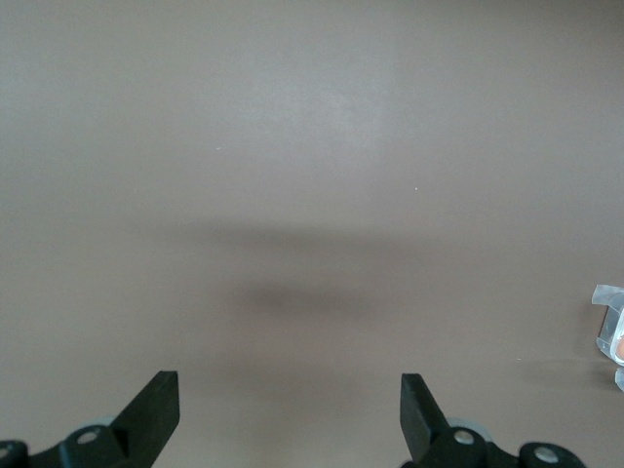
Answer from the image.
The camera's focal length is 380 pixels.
### Depth estimate for the spot at pixel (600, 400), please. Answer in m. Answer in a sentence.
Its depth is about 0.590 m.

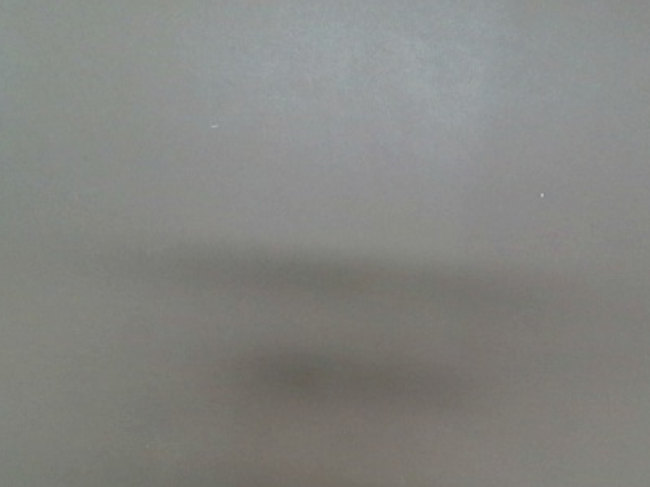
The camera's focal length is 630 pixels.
### Depth estimate for the spot at pixel (562, 52), please. Answer in m. Answer in a sentence.
Its depth is about 0.491 m.

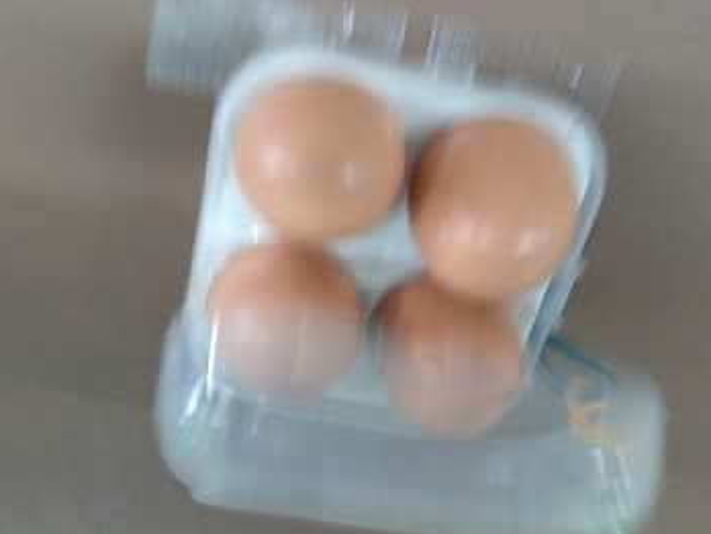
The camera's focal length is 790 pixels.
### Depth estimate for the spot at pixel (687, 76), please. Answer in m. Answer in a sentence.
Its depth is about 0.234 m.

